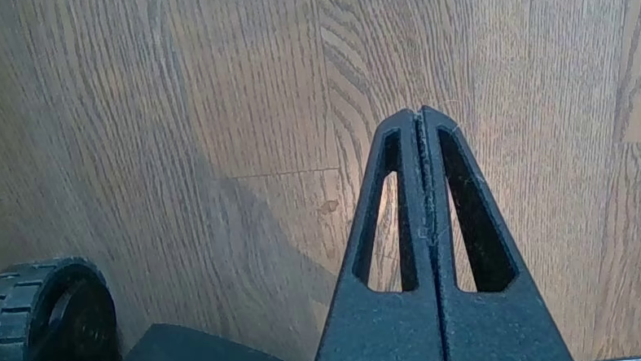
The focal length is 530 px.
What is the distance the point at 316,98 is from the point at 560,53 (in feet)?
0.700

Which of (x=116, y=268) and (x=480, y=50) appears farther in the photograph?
(x=116, y=268)

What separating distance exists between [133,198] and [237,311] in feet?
0.532

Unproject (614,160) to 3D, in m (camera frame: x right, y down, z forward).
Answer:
(0.270, -0.018, 0.456)

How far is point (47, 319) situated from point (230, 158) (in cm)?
20.5

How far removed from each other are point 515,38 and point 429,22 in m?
0.074

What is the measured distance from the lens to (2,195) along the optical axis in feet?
1.786

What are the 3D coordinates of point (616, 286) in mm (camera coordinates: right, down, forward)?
(303, 109, 515)

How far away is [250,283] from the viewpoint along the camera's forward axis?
56.4 centimetres

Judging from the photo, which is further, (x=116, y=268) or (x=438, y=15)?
(x=116, y=268)

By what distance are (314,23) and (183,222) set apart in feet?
0.785

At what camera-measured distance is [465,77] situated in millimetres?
438

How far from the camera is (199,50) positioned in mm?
456

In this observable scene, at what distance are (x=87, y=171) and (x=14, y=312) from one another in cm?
13.3

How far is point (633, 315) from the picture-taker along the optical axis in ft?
1.741

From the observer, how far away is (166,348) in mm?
522

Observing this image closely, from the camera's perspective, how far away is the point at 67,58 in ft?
1.548

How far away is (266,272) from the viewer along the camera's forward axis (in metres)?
0.555

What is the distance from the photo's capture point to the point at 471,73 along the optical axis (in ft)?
1.432

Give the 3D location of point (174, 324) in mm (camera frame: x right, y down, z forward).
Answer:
(-156, 155, 598)

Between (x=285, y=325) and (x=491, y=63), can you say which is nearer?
(x=491, y=63)
